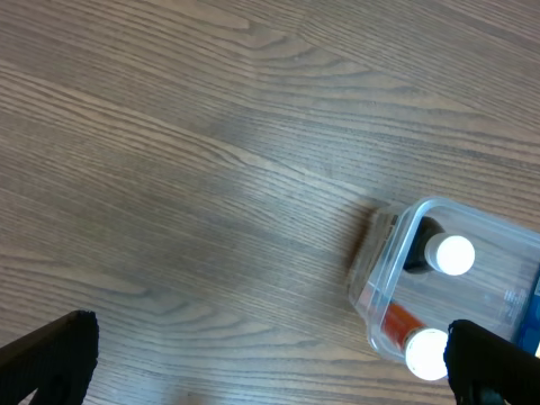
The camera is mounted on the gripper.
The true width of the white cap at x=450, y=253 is 3.3 cm.
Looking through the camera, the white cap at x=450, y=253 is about 26.5 cm away.
